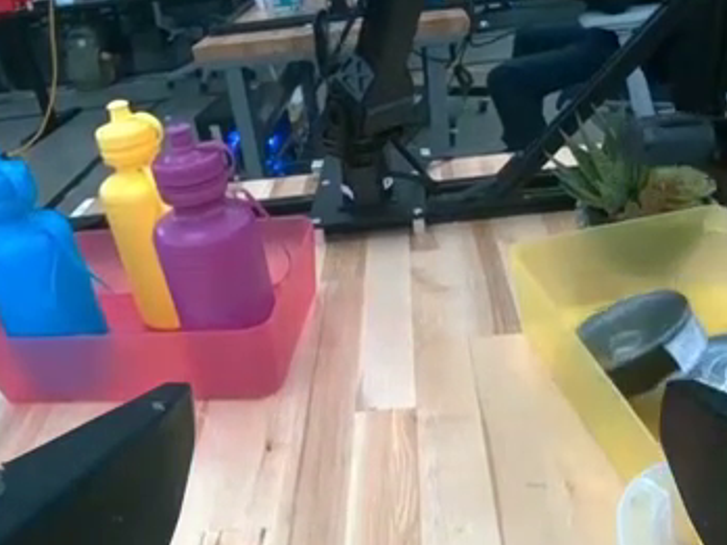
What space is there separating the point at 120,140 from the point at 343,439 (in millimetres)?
291

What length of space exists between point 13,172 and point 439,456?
1.153 feet

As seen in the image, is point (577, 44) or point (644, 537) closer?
point (644, 537)

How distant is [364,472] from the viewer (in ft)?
1.41

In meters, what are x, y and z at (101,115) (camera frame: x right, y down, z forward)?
(-1.689, -1.009, 4.426)

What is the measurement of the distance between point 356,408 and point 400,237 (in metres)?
0.27

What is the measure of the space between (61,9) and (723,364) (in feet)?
13.73

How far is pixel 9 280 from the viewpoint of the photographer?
49.0 centimetres

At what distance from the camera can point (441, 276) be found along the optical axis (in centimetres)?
63.0

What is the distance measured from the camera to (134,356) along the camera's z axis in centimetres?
49.5

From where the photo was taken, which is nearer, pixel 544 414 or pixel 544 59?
pixel 544 414

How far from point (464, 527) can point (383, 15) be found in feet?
1.40

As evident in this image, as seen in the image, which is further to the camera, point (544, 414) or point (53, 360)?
point (53, 360)

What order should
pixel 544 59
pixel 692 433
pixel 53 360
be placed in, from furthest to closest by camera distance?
1. pixel 544 59
2. pixel 53 360
3. pixel 692 433

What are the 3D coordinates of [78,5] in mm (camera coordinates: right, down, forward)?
(-1564, -1468, 3776)

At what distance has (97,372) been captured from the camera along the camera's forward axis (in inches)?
20.10

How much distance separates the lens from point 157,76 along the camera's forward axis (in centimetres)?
480.6

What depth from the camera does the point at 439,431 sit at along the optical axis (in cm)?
45.3

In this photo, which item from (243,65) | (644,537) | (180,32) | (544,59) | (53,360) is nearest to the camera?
(644,537)

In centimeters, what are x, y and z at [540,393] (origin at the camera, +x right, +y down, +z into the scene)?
(12.5, 8.5, 47.2)

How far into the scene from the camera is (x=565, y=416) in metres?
0.45

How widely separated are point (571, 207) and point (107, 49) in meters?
4.72

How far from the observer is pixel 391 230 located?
729mm
